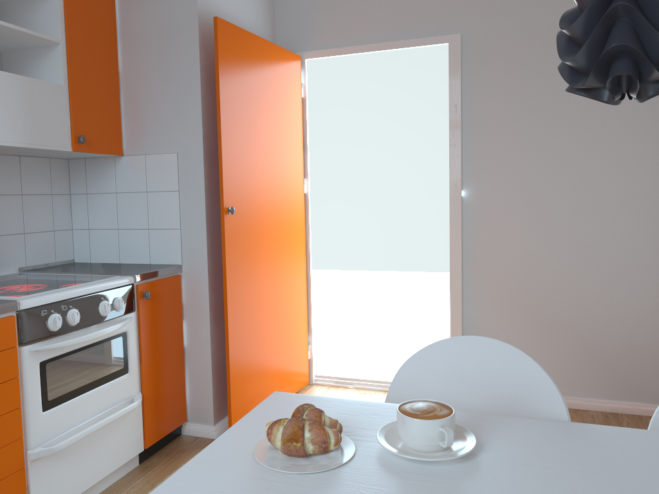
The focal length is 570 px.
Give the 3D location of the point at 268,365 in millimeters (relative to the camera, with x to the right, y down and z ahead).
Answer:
(-238, 683, 3112)

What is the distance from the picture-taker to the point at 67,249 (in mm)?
3012

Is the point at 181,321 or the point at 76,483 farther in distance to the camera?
the point at 181,321

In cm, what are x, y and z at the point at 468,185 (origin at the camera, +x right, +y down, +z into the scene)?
(88, -31, 321)

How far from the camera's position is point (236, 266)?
2.81 metres

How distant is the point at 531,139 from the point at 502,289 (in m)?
0.84

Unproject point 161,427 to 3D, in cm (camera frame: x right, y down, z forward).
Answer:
(-70, 88, 267)

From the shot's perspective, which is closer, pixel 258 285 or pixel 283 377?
pixel 258 285

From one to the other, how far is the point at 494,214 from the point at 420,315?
25.3 ft

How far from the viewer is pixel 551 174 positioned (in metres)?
3.06

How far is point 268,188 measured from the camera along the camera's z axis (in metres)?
3.08

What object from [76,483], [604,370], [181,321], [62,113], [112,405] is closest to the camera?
[76,483]

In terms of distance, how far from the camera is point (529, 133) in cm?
308

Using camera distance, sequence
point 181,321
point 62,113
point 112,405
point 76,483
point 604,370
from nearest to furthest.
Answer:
point 76,483
point 112,405
point 62,113
point 181,321
point 604,370

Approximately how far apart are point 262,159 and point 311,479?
234 cm

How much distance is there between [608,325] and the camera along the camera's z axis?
3023 millimetres

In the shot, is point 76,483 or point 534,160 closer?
point 76,483

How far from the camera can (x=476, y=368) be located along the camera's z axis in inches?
49.1

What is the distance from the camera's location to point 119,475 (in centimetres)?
244

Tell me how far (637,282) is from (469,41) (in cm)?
156

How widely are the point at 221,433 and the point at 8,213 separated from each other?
1.47 meters

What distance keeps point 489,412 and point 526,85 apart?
234 centimetres

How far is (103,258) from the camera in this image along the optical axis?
9.79 feet
